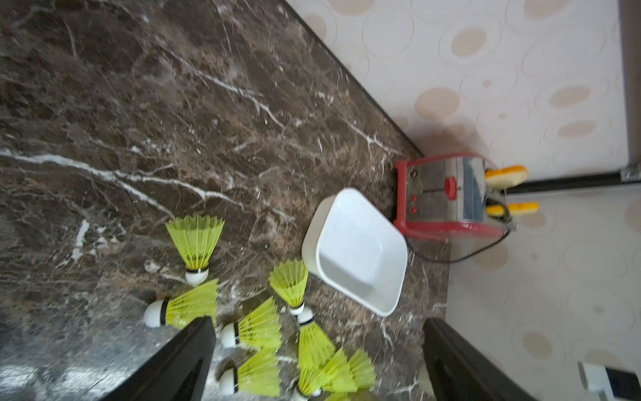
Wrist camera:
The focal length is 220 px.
- L/R of the storage box located at column 357, row 250 w.r.t. gripper: Right.
- the storage box located at column 357, row 250 approach depth from the jaw tips: 13 inches.
